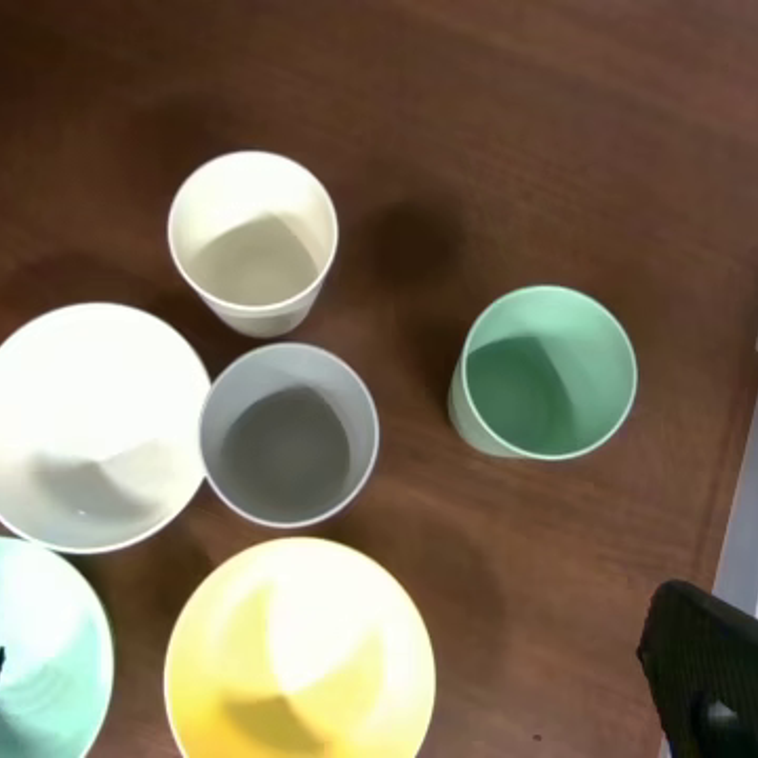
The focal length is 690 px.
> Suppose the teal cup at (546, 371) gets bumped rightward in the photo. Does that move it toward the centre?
no
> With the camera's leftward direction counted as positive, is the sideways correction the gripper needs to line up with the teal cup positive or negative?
negative
